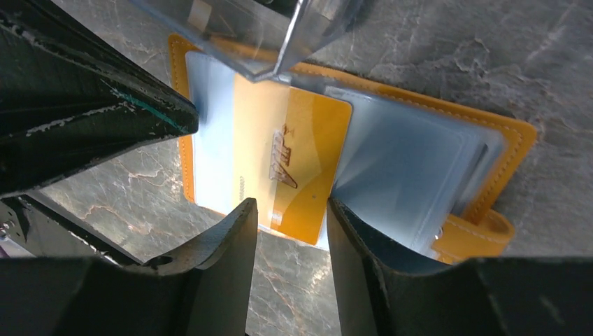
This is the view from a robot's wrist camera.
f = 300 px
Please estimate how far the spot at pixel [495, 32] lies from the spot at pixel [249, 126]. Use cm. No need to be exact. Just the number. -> 11
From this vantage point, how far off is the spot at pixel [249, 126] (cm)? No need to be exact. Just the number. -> 15
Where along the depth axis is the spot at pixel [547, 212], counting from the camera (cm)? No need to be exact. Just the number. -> 12
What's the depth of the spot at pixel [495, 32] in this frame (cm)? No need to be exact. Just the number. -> 10
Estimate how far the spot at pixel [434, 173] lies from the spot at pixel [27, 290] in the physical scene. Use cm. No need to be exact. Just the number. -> 13
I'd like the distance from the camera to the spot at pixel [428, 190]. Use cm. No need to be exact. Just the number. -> 13
